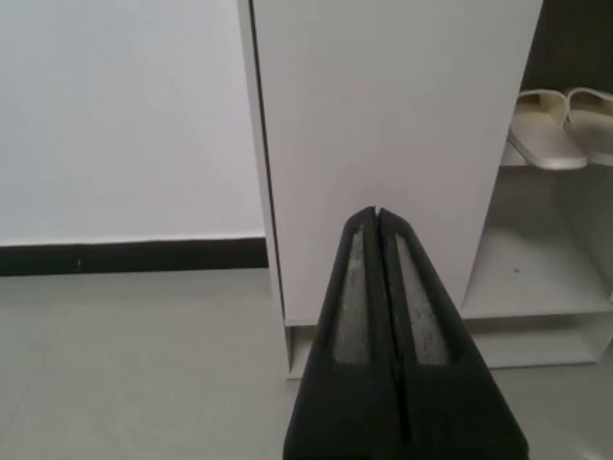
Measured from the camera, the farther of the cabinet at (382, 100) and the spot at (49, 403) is the spot at (49, 403).
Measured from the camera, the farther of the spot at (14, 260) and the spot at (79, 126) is the spot at (14, 260).
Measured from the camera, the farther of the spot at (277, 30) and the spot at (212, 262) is the spot at (212, 262).
